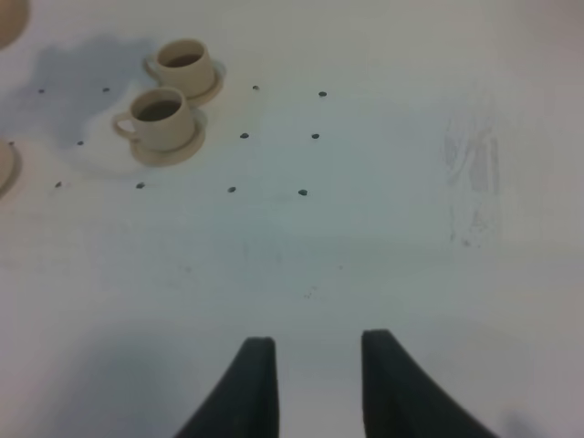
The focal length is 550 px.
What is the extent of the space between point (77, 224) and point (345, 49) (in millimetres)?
340

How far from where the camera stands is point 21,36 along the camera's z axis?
0.719 m

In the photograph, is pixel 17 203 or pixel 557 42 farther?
pixel 557 42

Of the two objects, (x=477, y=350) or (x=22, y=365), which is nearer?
(x=477, y=350)

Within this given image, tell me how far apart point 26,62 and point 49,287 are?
35.8cm

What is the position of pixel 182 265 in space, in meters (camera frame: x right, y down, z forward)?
(-0.088, 0.035, 0.448)

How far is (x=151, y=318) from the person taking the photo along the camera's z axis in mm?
418

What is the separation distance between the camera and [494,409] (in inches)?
13.50

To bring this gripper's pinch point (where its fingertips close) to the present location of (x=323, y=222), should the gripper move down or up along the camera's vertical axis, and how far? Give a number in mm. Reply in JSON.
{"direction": "up", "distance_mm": 31}

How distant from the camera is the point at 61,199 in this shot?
515 millimetres

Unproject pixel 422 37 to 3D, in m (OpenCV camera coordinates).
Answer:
(0.146, -0.204, 0.611)

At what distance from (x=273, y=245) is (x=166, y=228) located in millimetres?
98

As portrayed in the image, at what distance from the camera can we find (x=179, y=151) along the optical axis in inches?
20.92

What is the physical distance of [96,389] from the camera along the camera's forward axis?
0.103 meters

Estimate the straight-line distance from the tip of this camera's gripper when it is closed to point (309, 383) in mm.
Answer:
260

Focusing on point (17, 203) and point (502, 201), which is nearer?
point (502, 201)

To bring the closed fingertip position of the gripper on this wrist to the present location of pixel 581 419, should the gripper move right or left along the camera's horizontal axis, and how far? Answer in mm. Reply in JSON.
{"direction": "right", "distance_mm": 44}

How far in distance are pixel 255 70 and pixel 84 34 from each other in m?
0.250

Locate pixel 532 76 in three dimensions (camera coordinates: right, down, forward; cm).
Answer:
(23.8, -14.4, 54.6)

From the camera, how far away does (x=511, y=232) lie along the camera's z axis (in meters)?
0.428

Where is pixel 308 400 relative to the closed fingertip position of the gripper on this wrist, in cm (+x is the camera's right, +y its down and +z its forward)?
(0.8, 8.5, 24.1)

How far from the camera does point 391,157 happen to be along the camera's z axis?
497 millimetres

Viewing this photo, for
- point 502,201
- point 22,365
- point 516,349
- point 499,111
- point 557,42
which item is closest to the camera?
point 516,349

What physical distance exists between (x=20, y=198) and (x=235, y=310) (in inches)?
10.05

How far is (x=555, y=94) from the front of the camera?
1.722ft

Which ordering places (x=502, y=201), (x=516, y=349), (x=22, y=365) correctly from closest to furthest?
1. (x=516, y=349)
2. (x=22, y=365)
3. (x=502, y=201)

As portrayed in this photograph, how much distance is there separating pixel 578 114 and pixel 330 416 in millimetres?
357
